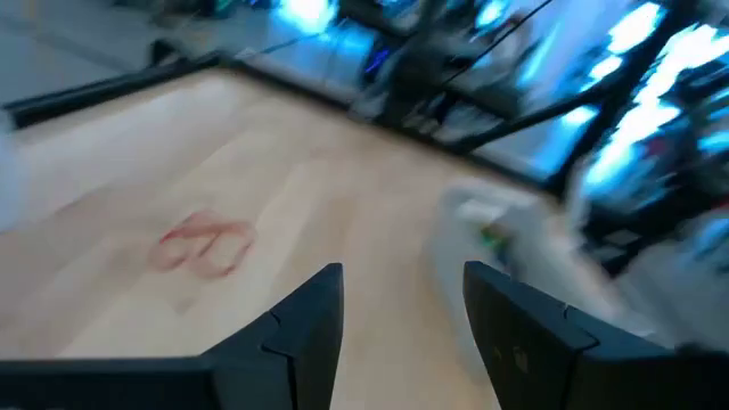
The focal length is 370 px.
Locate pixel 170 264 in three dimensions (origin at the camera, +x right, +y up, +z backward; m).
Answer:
(-0.159, -0.045, -0.296)

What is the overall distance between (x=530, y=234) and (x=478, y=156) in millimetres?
339

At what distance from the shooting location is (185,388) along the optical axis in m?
0.04

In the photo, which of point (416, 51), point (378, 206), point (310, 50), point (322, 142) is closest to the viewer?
point (378, 206)

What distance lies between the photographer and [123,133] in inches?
16.63

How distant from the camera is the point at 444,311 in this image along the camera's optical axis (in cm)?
36.1

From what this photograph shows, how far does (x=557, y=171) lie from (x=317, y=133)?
478mm

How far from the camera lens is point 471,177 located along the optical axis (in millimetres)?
685

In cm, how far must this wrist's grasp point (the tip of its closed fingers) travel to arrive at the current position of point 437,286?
28.8

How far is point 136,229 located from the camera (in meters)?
0.31

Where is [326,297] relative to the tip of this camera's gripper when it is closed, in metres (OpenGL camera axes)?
(-0.019, 0.000, 0.029)

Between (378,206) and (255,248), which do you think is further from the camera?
(378,206)

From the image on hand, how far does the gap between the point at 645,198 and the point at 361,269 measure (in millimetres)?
729

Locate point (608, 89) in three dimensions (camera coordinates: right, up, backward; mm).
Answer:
(425, 210, -643)

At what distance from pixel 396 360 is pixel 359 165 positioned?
0.33 meters

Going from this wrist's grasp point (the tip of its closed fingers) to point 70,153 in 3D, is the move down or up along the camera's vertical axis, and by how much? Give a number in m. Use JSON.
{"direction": "up", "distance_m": 0.074}

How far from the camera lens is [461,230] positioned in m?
0.35

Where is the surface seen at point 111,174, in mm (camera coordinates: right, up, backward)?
(-251, 33, -357)

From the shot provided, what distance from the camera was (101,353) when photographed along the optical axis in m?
0.23

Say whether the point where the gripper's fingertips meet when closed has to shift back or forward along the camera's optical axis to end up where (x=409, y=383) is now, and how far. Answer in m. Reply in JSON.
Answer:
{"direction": "forward", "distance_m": 0.172}

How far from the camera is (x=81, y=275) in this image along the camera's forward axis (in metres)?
0.26

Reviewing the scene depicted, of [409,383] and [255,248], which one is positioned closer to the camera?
[409,383]

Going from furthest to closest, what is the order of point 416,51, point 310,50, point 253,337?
1. point 310,50
2. point 416,51
3. point 253,337

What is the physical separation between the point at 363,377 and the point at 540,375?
0.750 ft

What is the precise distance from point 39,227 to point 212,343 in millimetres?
168

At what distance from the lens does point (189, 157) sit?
1.402 ft

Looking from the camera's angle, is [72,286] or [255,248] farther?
[255,248]
